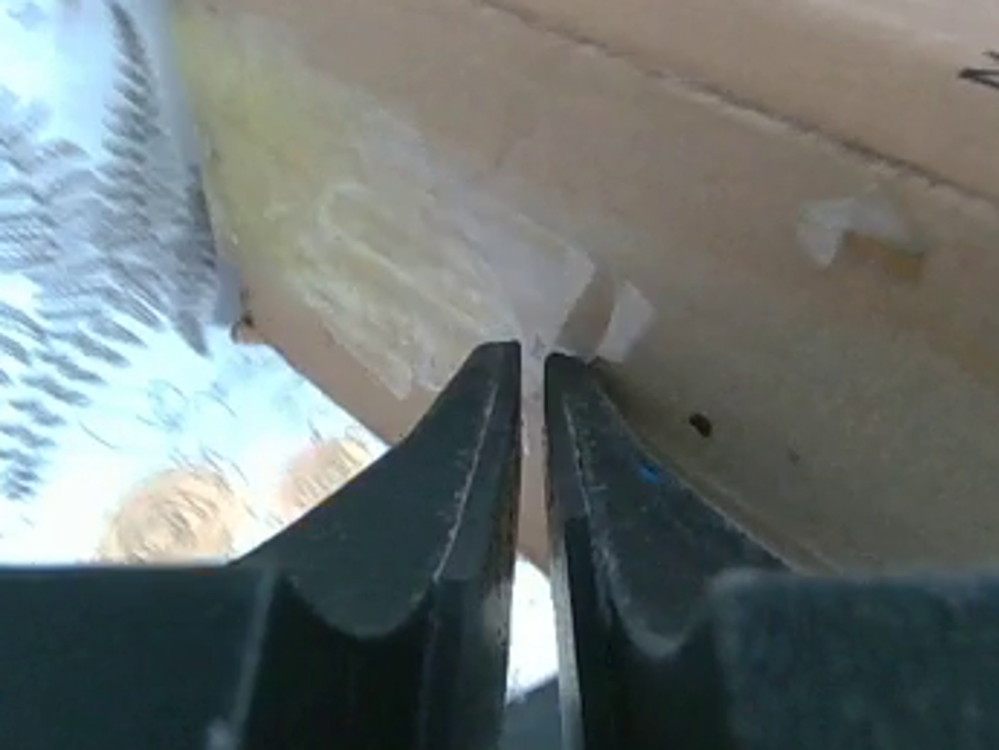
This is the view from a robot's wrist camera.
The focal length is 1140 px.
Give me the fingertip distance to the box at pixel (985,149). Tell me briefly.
Looks like 7 cm.
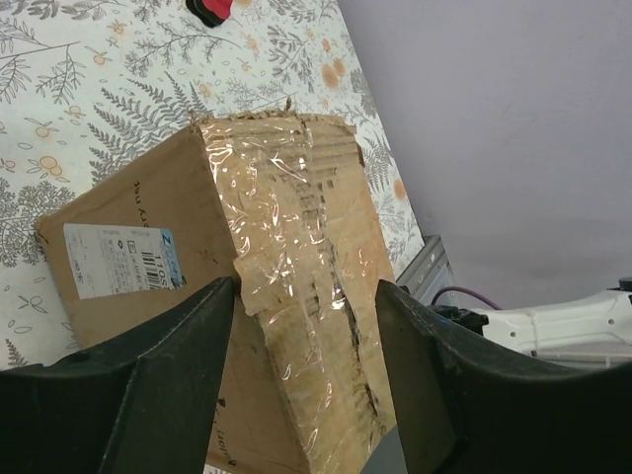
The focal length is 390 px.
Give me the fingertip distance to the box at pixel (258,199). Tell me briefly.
Looks like 4 cm.
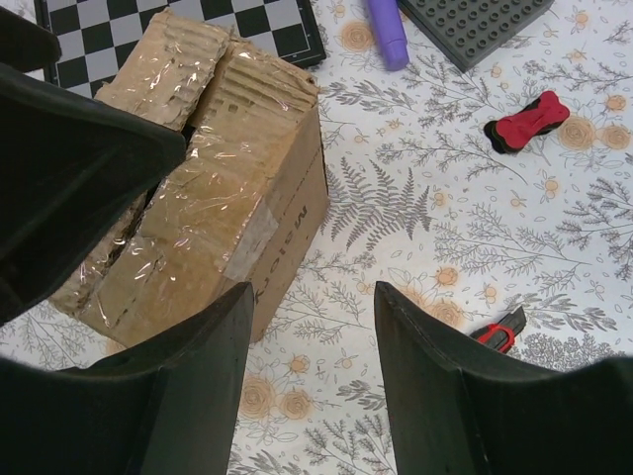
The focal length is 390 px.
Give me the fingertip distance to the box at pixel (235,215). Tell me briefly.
Looks like 7 cm.
